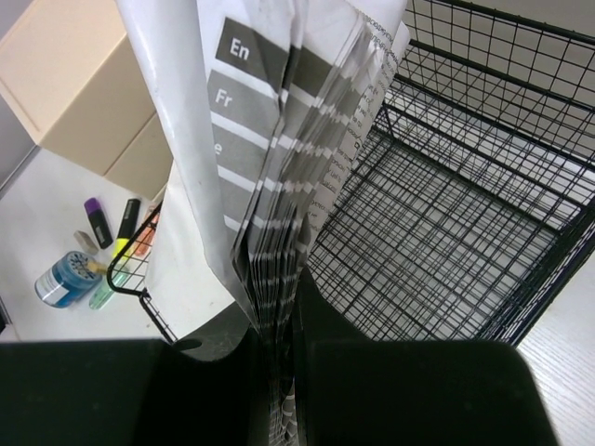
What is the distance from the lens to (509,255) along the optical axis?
0.394 m

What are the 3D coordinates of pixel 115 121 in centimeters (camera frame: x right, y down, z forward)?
(-20.4, -11.6, 40.4)

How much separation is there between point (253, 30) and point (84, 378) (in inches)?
2.47

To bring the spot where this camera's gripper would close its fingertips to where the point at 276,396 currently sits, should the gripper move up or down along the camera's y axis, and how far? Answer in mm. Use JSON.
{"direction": "down", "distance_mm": 29}

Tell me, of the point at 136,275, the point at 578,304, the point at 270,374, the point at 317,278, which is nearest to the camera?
the point at 270,374

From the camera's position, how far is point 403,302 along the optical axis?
1.376 ft

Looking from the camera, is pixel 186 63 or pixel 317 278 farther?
pixel 317 278

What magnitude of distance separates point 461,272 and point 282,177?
1.249 feet

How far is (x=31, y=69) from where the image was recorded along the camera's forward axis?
0.419 metres

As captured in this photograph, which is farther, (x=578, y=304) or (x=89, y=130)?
(x=89, y=130)

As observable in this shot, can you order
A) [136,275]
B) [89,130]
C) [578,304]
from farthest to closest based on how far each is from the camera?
[136,275]
[89,130]
[578,304]

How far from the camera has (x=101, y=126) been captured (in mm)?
397

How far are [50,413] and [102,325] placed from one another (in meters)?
0.636

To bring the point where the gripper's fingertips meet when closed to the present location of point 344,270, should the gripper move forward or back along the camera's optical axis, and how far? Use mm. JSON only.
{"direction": "forward", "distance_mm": 307}

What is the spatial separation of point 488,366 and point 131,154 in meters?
0.474

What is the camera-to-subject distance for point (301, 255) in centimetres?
9.7

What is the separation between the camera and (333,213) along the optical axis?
1.593ft

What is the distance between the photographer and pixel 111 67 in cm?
36.8

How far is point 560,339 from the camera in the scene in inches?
13.99

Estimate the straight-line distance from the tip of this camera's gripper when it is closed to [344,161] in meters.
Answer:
0.068

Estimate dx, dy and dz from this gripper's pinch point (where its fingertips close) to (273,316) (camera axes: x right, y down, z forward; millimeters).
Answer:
(-2, 5, -53)

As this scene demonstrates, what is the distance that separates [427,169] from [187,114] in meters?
0.423

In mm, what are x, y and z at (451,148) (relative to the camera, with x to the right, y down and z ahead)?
(188, -96, 452)

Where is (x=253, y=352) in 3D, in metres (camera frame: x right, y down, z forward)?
(-0.009, 0.025, 0.073)

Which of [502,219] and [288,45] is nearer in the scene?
[288,45]

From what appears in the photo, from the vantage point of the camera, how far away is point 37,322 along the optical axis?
635mm

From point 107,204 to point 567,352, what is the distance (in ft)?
2.287
